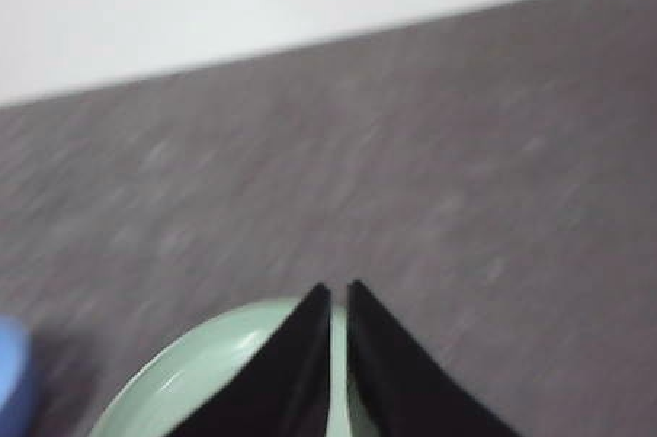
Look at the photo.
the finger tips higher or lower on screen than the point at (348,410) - higher
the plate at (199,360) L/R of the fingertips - left
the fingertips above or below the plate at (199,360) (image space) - above
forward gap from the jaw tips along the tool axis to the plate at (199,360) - 9.8 in
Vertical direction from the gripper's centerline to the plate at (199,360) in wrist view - down
